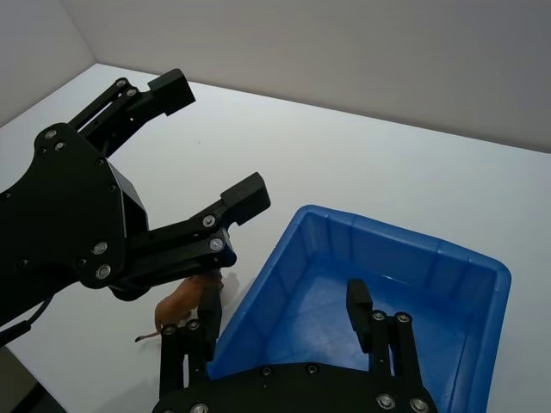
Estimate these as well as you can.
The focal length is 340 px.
(1) Along the optical axis, what's the offset from point [189, 224] to point [187, 288], in m? A rough figure will do.
Solution: Around 0.19m deeper.
(2) Report the depth value at point [67, 288]. (in m) A rough figure will do.
Solution: About 0.42m.
(3) How far does point [361, 299] lie from the point of view of this shot, in m? A rough figure will do.
Solution: Looks like 0.16m.
(4) How much distance lies between point [189, 224] and point [187, 288], point to point, in m? A rough figure will do.
Solution: ~0.21m
(5) Which sits closer to the camera, point [412, 37] or point [275, 143], in this frame?
Solution: Going with point [412, 37].
(6) Quick one: depth of point [396, 188], in m? A rough figure will do.
Solution: Point [396, 188] sits about 0.42m away.
(7) How far does point [67, 288] sit from point [361, 299], in m? A rough figure will do.
Solution: Approximately 0.40m.
